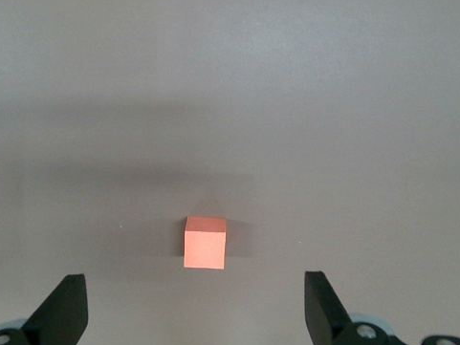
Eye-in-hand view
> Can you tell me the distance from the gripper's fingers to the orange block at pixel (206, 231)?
approx 39.7 cm
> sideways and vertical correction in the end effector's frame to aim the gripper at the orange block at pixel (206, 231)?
0.7 cm left and 11.5 cm down
